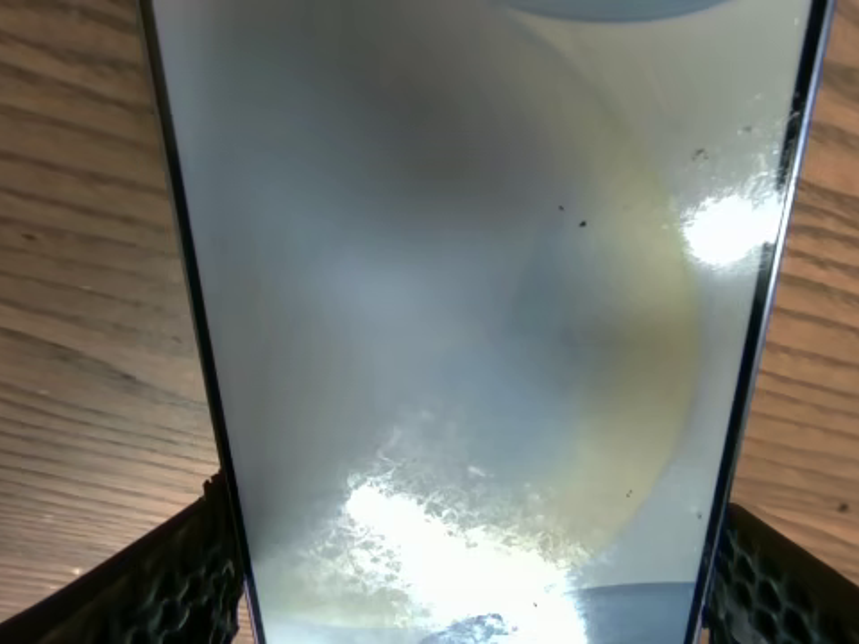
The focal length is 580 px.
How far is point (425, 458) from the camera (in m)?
0.08
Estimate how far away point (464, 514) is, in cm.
8.8
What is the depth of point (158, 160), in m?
0.11
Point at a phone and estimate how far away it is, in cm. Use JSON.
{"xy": [485, 176], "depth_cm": 6.9}
